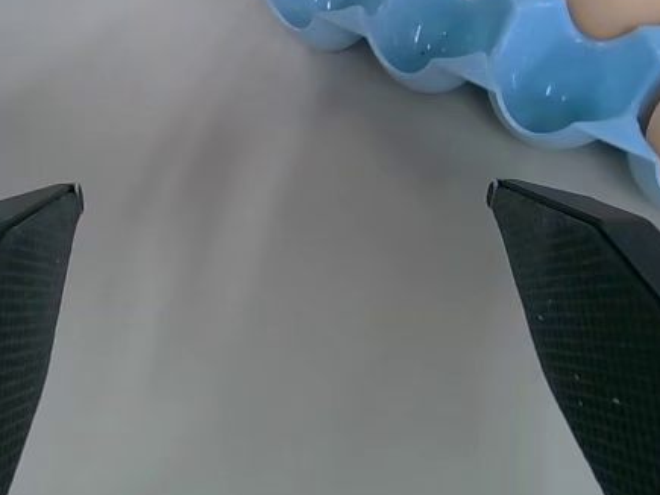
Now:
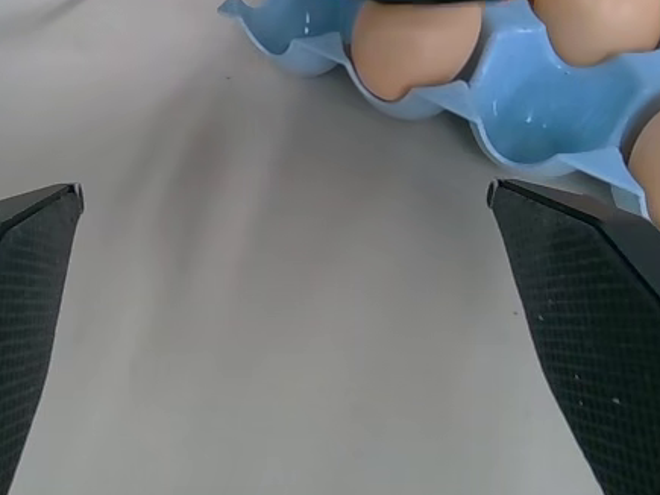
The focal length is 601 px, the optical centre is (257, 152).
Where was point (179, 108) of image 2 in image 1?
[206, 82]
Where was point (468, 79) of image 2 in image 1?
[488, 51]
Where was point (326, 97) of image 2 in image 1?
[349, 72]
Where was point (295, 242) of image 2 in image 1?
[317, 209]
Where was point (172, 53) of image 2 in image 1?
[198, 30]
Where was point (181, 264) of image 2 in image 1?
[207, 229]
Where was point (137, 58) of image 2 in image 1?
[164, 35]
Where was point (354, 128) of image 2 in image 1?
[375, 101]
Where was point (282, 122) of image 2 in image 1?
[306, 96]
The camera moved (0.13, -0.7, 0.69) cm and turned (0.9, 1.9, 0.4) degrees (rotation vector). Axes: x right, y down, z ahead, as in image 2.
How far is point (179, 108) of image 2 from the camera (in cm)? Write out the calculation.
In image 1: (206, 82)
Lens distortion: small
With the camera's turn undone = (206, 82) rotated by (-0.9, -1.9, -0.4) degrees = (186, 92)
Disparity in y = 92 − 108 = -16 px
Pixels from centre = 92 − 152 = -60 px
Depth = (focal length × move down − pixels from centre × move ahead) ÷ disparity = (601 × (-0.7) − (-60) × 0.69) ÷ (-16) = (-420.7 − (-41.4)) ÷ (-16) = -379.3 ÷ (-16) = 23.7 cm
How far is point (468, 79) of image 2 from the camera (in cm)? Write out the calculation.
In image 1: (488, 51)
Lens distortion: small
With the camera's turn undone = (488, 51) rotated by (-0.9, -1.9, -0.4) degrees = (464, 60)
Disparity in y = 60 − 79 = -19 px
Pixels from centre = 60 − 152 = -92 px
Depth = (focal length × move down − pixels from centre × move ahead) ÷ disparity = (601 × (-0.7) − (-92) × 0.69) ÷ (-19) = (-420.7 − (-63.48)) ÷ (-19) = -357.22 ÷ (-19) = 18.8 cm
